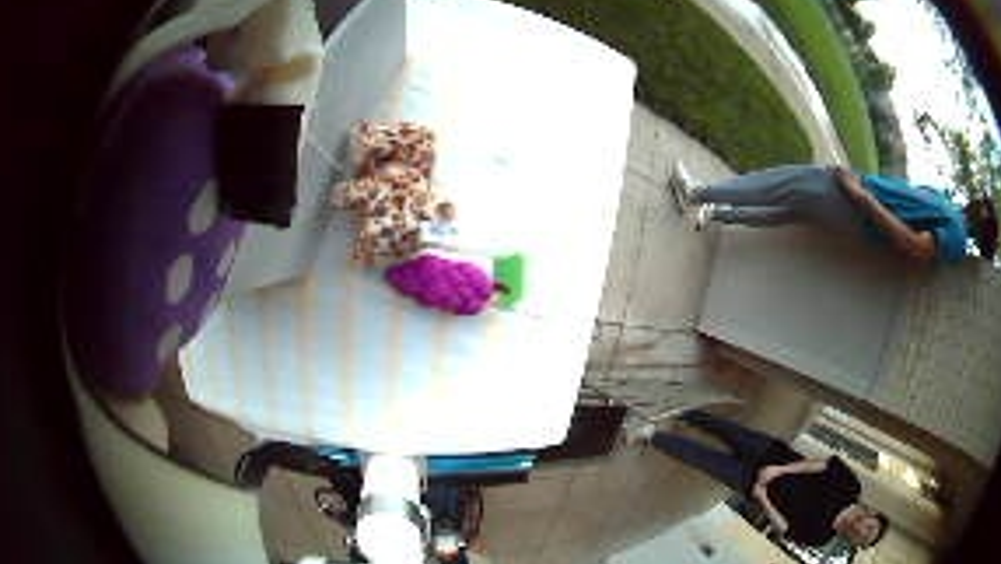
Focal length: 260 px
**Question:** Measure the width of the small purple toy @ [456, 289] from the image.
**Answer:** 49mm

